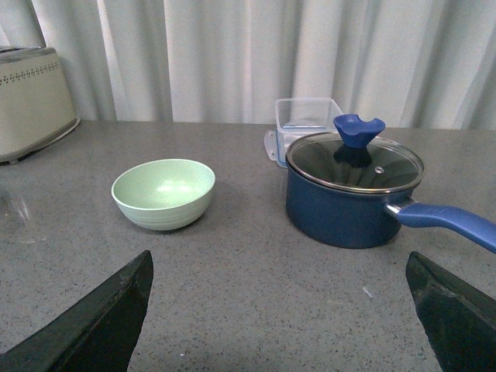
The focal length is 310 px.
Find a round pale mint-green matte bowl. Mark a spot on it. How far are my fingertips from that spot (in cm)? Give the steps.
Where the fingertips would meet: at (272, 258), depth ≈ 10.0 cm
Round pale mint-green matte bowl: at (164, 194), depth ≈ 46.5 cm
Ahead = object depth - fingertip depth = 46.5 - 10.0 = 36.5 cm
Right of the fingertips ≈ -13.4 cm
Down from the fingertips ≈ -1.5 cm
Distance = sqrt(ahead^2 + right^2 + down^2) = sqrt(36.5^2 + (-13.4)^2 + (-1.5)^2) = 38.9 cm
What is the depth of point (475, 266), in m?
0.35
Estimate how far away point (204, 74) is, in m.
0.73
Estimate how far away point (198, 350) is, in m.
0.27
